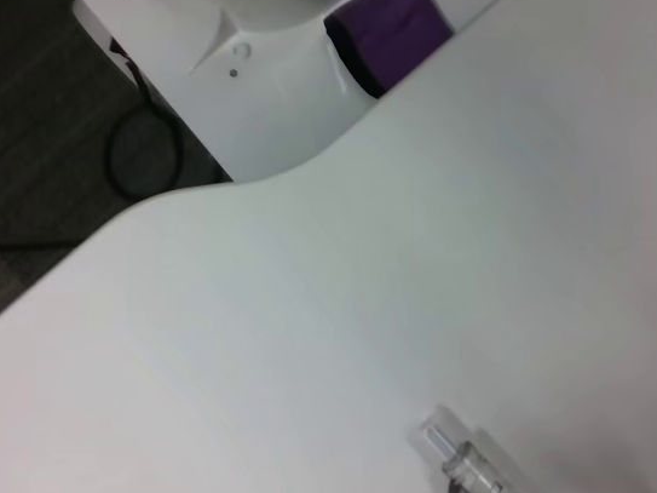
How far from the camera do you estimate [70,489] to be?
0.720ft

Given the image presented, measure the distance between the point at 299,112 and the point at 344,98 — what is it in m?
0.055

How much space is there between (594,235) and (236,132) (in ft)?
2.333

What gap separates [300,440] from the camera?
8.36 inches

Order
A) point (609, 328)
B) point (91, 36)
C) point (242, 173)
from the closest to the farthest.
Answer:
point (609, 328), point (242, 173), point (91, 36)

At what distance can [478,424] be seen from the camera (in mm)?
207

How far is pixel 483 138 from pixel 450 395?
0.074 metres

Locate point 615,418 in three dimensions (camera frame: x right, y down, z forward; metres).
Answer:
(0.080, 0.048, 0.203)

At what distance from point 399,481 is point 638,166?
0.365ft

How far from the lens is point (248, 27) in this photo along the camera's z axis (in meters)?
0.876

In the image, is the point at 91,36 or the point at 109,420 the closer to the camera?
the point at 109,420

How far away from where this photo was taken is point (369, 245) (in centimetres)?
21.3

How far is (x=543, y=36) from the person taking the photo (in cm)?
20.8

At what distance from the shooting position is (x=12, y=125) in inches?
42.51

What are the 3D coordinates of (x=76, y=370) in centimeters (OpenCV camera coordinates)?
(-7.4, 3.6, 22.1)

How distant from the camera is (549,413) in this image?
0.205m

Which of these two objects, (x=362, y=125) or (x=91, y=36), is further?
(x=91, y=36)

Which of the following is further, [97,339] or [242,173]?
[242,173]

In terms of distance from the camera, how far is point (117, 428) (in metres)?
0.219

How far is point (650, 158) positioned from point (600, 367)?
0.060 m

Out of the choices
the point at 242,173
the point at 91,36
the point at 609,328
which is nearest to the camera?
the point at 609,328

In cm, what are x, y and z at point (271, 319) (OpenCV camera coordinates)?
(-1.7, 2.1, 21.5)

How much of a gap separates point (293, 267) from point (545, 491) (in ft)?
0.309
